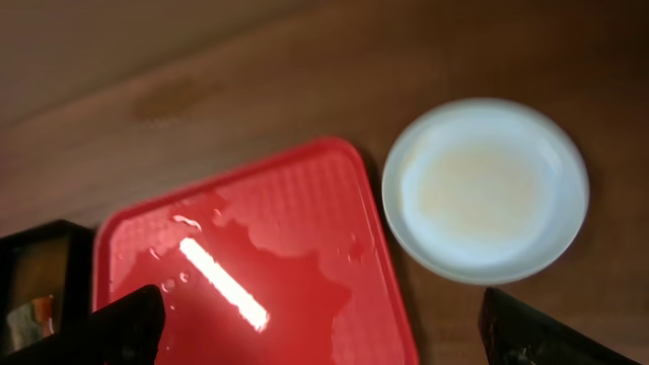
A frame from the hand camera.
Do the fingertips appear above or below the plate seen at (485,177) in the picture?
Below.

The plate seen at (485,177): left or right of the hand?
Right.

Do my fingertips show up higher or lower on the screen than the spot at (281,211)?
Lower.

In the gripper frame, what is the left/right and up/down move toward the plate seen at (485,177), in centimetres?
Right by 17.7 cm; down by 7.4 cm.

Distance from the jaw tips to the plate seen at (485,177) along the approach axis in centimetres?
Approximately 25.6 cm.

